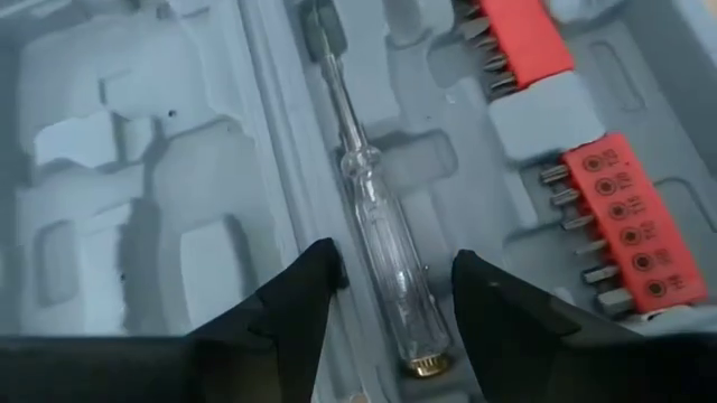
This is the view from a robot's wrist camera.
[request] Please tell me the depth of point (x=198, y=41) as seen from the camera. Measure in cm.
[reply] 15.1
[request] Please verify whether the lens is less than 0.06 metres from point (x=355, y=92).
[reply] no
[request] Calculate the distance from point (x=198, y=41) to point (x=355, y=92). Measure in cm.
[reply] 7.5
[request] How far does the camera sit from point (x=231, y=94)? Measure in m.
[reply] 0.141
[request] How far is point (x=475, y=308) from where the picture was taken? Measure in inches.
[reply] 3.4
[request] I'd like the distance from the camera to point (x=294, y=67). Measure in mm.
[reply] 120
